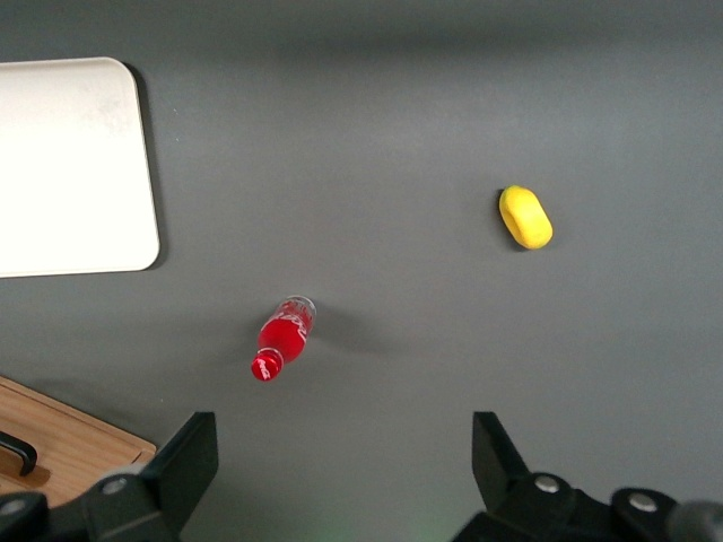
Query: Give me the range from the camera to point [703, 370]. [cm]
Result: 61.9 centimetres
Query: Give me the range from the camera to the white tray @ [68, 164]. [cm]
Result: 56.6 centimetres
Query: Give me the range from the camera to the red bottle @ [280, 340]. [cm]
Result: 46.3 centimetres
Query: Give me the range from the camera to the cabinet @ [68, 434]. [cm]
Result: 58.6 centimetres
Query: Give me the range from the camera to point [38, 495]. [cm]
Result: 10.0 centimetres
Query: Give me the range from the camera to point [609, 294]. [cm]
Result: 59.7 centimetres
